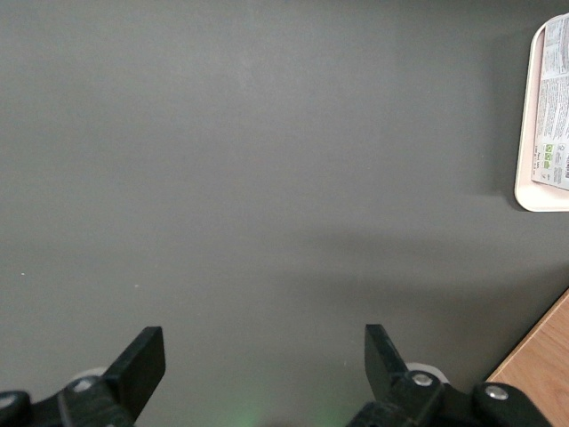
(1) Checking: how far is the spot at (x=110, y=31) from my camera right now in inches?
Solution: 20.1
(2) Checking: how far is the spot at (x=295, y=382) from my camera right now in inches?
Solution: 24.4
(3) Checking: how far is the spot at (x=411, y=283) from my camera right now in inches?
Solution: 22.1
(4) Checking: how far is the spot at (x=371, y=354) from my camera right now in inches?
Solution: 5.3
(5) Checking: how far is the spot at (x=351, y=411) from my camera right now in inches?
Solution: 24.6
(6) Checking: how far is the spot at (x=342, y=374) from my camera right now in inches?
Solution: 24.0
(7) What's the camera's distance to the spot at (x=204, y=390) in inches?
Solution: 25.2
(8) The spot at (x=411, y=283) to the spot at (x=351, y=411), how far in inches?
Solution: 10.6
